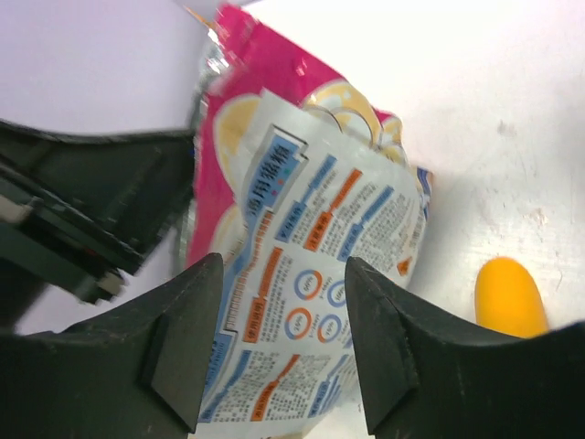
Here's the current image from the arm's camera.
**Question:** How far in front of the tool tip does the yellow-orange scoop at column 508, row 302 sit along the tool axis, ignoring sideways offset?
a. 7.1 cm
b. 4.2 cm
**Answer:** a. 7.1 cm

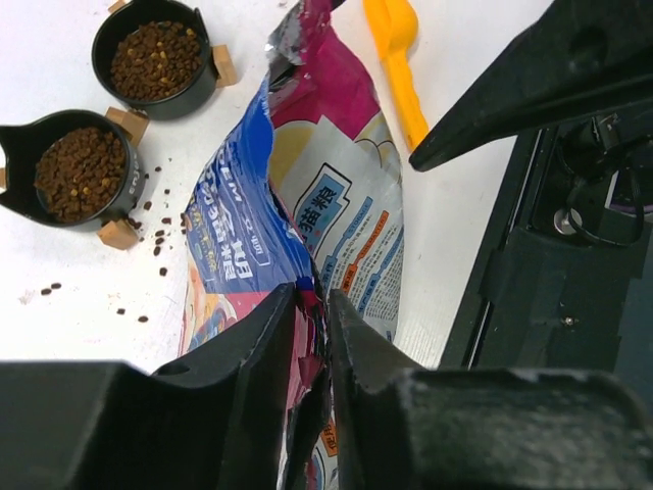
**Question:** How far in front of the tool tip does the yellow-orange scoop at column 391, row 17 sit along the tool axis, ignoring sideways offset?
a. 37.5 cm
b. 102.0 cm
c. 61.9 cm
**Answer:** a. 37.5 cm

